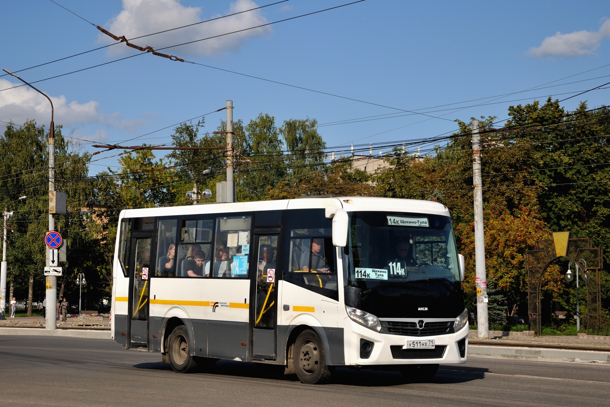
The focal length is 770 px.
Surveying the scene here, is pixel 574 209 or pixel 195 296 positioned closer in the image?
pixel 195 296

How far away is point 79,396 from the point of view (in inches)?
430

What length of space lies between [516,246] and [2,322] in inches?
1276

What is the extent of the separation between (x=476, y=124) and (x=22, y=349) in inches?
689

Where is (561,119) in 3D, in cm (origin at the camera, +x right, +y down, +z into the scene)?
(1788, -585, 5353)

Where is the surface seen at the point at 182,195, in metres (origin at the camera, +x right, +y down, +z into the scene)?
(-11.78, -0.80, 73.88)

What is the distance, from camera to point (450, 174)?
51.9 meters

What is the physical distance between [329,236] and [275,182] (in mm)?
58538

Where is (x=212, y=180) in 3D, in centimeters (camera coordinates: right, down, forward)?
(-907, -228, 7500)

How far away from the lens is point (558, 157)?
173 ft

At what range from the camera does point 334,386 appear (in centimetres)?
1207

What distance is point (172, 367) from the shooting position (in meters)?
15.2

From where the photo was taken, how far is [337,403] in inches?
394

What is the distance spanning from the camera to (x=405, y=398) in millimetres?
10531

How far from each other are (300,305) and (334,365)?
3.86 ft

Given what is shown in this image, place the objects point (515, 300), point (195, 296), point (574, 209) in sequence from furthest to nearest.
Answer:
point (574, 209), point (515, 300), point (195, 296)

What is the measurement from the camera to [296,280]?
1266 cm

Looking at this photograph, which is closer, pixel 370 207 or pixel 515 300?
pixel 370 207

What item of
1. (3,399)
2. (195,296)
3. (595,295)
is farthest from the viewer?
(595,295)

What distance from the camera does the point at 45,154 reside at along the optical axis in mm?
71688

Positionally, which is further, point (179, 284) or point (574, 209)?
point (574, 209)

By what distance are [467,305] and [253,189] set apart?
3284 cm

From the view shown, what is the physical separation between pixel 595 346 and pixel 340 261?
15324 mm
